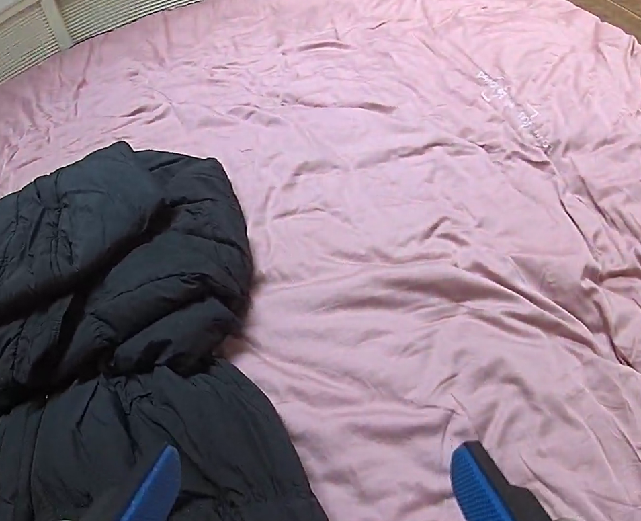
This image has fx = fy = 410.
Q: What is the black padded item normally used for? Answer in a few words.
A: Keeping a person warm
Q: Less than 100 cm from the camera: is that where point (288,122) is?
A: Yes
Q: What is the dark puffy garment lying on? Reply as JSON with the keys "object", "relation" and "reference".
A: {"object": "dark puffy garment", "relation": "on", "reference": "pink fabric"}
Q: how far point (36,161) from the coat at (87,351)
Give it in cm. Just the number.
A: 57.3
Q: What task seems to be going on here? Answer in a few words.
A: Folding or handling clothing
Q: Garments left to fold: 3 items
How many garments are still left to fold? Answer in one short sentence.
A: There are 3 items left to fold.
